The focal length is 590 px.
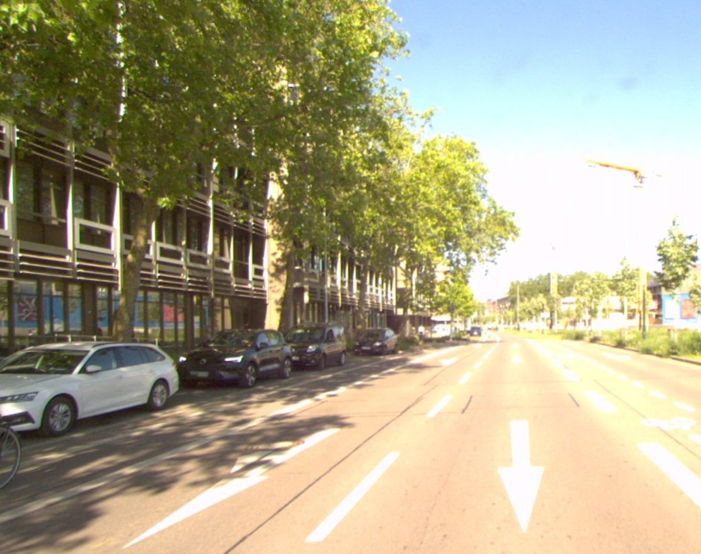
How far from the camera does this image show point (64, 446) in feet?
35.3

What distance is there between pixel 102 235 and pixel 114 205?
128 inches

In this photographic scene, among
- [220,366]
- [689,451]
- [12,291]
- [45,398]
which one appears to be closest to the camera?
[689,451]

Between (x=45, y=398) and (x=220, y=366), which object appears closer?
(x=45, y=398)

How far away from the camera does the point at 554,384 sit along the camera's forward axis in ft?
48.3

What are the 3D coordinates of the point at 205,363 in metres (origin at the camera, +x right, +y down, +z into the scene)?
(-3.49, 2.34, 16.95)

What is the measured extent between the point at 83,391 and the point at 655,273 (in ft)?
75.9

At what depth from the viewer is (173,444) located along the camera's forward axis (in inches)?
402

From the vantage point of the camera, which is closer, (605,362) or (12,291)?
(605,362)

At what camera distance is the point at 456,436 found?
8588mm

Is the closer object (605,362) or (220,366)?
(220,366)

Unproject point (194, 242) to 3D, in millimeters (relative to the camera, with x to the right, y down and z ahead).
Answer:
(-8400, -1849, 39133)

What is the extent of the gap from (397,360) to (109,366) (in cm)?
1823

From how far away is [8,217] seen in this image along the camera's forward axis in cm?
2251

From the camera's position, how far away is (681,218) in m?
24.3

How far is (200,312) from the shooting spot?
35.9 meters

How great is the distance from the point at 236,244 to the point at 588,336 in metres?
28.2

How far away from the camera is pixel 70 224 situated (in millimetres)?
25094

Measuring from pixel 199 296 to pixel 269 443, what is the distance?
28.3 metres

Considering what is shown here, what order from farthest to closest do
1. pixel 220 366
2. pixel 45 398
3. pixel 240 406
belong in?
1. pixel 220 366
2. pixel 240 406
3. pixel 45 398

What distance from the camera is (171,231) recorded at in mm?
34374

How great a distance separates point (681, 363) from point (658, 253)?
8.39 metres

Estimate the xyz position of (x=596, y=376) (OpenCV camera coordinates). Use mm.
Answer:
(7329, 2912, 16139)
